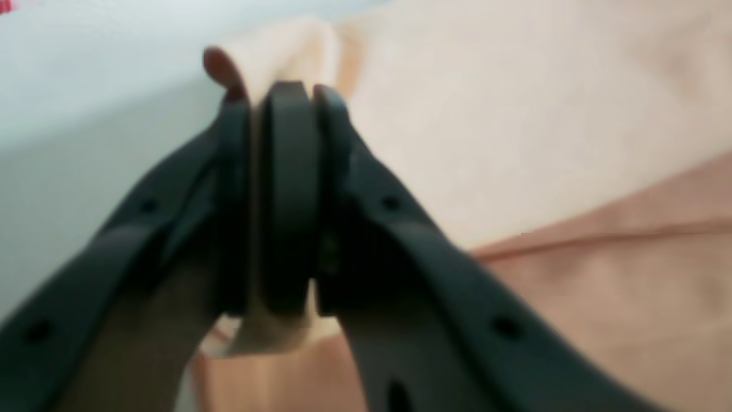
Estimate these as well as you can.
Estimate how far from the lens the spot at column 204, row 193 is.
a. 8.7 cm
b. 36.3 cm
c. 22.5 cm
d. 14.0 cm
a
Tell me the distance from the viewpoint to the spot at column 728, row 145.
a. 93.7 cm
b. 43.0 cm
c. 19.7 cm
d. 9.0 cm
c
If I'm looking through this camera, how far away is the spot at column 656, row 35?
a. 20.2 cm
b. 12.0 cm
a
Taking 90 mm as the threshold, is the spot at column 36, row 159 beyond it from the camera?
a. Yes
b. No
a
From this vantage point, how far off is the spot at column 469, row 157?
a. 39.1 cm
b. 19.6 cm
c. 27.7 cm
b
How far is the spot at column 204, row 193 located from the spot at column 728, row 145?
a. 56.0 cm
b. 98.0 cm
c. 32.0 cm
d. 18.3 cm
d
